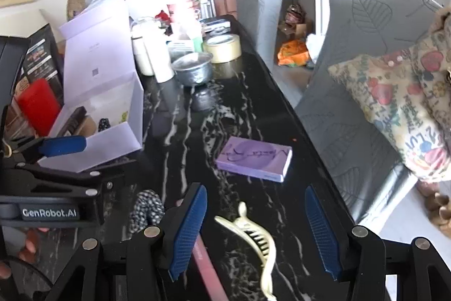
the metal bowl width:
3.1 inches
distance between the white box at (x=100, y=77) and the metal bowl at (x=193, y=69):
10.0 inches
